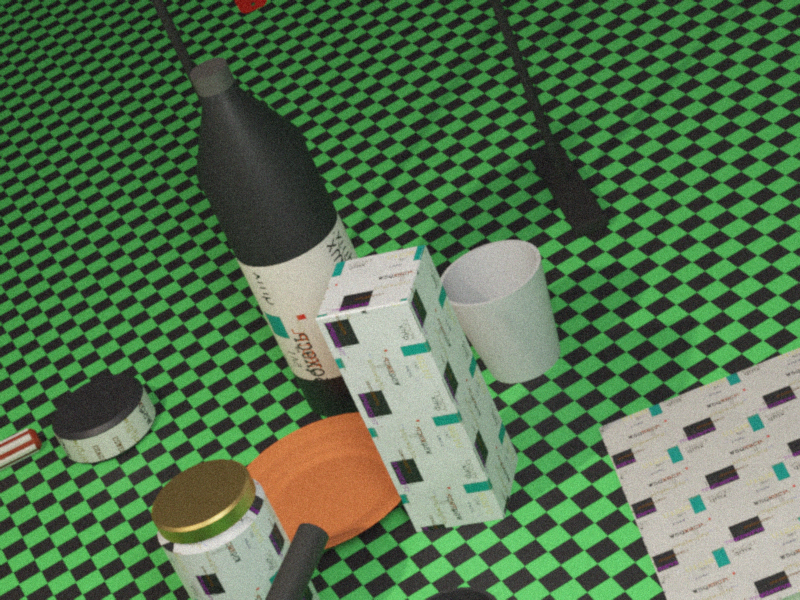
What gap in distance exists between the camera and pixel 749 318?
1.70m

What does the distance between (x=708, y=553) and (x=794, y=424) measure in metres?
0.13

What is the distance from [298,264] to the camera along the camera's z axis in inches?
67.37

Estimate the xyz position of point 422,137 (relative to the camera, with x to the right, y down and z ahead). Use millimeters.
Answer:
(22, -157, 2131)

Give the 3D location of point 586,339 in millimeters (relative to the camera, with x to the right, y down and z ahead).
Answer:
(149, 31, 1756)

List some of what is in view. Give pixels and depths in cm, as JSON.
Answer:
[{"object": "box", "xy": [418, 388], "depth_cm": 154.9}, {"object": "cup", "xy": [510, 319], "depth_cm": 169.7}]

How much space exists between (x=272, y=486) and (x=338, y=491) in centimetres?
6.1

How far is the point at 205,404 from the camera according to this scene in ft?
6.18

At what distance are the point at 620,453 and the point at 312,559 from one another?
0.28 metres

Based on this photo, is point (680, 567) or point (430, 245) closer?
point (680, 567)

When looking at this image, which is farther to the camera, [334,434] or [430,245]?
[430,245]

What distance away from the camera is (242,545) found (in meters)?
1.50

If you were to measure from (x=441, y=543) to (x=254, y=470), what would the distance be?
20.2 cm

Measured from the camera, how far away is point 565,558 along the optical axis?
1548 mm

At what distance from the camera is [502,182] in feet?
6.58

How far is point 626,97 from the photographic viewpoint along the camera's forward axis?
204.9 cm

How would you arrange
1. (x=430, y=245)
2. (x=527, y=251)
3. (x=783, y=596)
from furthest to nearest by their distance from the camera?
(x=430, y=245) → (x=527, y=251) → (x=783, y=596)

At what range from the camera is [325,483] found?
1.72 metres
